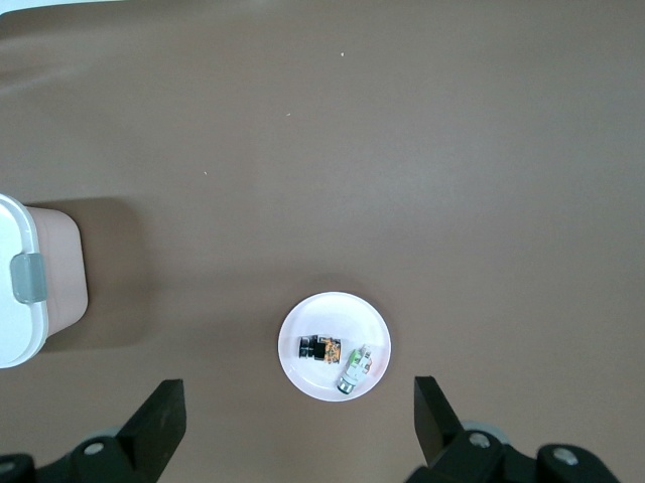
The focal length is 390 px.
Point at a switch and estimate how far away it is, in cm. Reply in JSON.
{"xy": [320, 348], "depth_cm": 63.3}
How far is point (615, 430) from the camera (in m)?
0.65
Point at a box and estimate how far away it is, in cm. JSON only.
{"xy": [20, 303], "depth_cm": 51.0}
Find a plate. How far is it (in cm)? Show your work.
Pixel: (313, 377)
Edge pixels: (297, 304), (370, 389)
Size in pixels = sqrt((370 - 297)^2 + (389 - 304)^2) = 112 px
True size: about 18.5 cm
Distance from the camera = focal length * true size / size in pixels = 390 * 18.5 / 112 = 64.4 cm
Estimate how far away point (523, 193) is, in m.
0.63
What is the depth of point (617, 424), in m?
0.65
